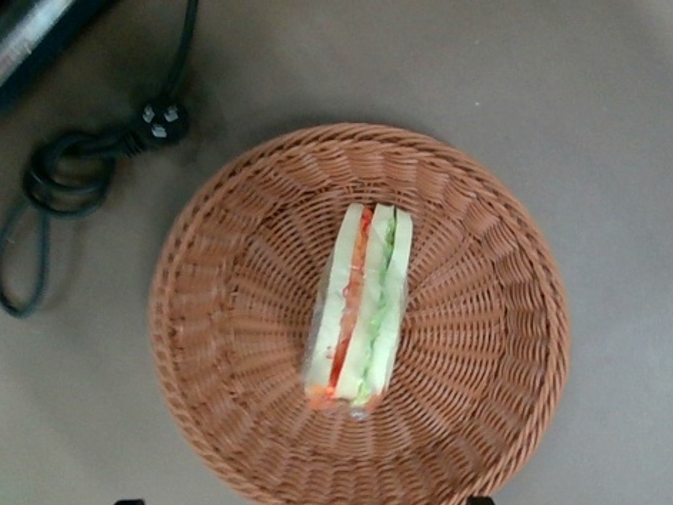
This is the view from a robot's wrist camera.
What's the range from the camera to the round reddish-brown wicker basket seen at (230, 365)? Use a full sentence. Answer: Along the camera's viewing axis, the round reddish-brown wicker basket seen at (230, 365) is 44.5 centimetres out.
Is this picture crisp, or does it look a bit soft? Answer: A bit soft
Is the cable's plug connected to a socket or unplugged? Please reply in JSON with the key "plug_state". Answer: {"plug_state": "unplugged"}
Where along the depth axis is the sandwich seen at (359, 306), counting from the camera? Use a full sentence. Answer: The camera sees the sandwich seen at (359, 306) at a depth of 33.9 centimetres.
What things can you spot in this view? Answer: A wrapped sandwich in a round wicker basket, a dark cable with a plug, and part of a dark object in the top left corner, all on a grey surface.
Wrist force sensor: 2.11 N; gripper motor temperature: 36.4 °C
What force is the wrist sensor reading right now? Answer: 2.11 N
